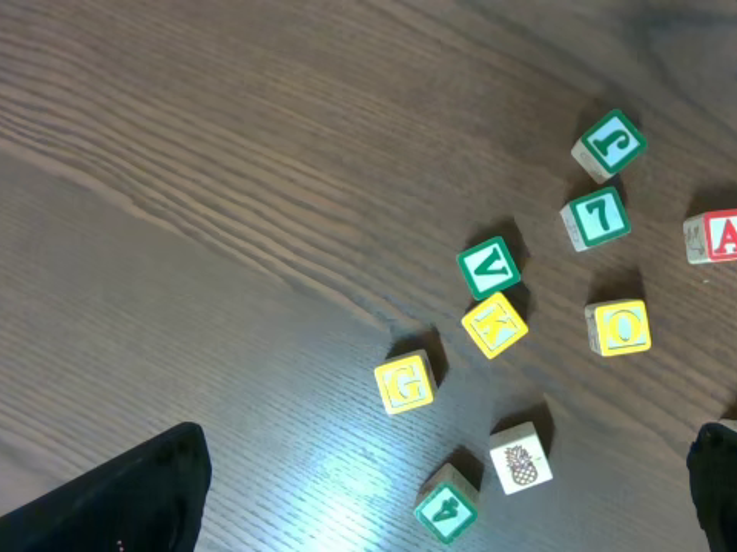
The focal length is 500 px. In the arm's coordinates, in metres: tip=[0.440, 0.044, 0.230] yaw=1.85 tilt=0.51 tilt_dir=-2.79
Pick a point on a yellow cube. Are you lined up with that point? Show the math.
Yellow cube: pixel (496, 328)
Spot straight below the gripper: (456, 345)
Error right in the image ≈ 0.024 m
Error up in the image ≈ 0.013 m
Image right, in the arm's axes = (cos(yaw), sin(yaw)) = (cos(1.85), sin(1.85)) = (-0.276, 0.961)
Image up, in the arm's axes = (-sin(yaw), cos(yaw)) = (-0.961, -0.276)
Move = error right × image right + error up × image up = 0.024 × (-0.276, 0.961) + 0.013 × (-0.961, -0.276) = (-0.019, 0.019) m
Goal = tip + move = (0.440, 0.044) + (-0.019, 0.019) = (0.421, 0.063) m
Distance to move = √((-0.019)² + 0.019²) = 0.027 m
Lined up (within 0.02 m)? 0.027 ≥ 0.02, so no
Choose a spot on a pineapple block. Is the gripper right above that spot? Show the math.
Pineapple block: pixel (518, 453)
Spot straight below the gripper: (456, 345)
Error right in the image ≈ 0.038 m
Error up in the image ≈ -0.061 m
Image right, in the arm's axes = (cos(yaw), sin(yaw)) = (cos(1.85), sin(1.85)) = (-0.276, 0.961)
Image up, in the arm's axes = (-sin(yaw), cos(yaw)) = (-0.961, -0.276)
Move = error right × image right + error up × image up = 0.038 × (-0.276, 0.961) + (-0.061) × (-0.961, -0.276) = (0.048, 0.053) m
Goal = tip + move = (0.440, 0.044) + (0.048, 0.053) = (0.488, 0.097) m
Distance to move = √(0.048² + 0.053²) = 0.072 m
Lined up (within 0.02 m)? 0.072 ≥ 0.02, so no
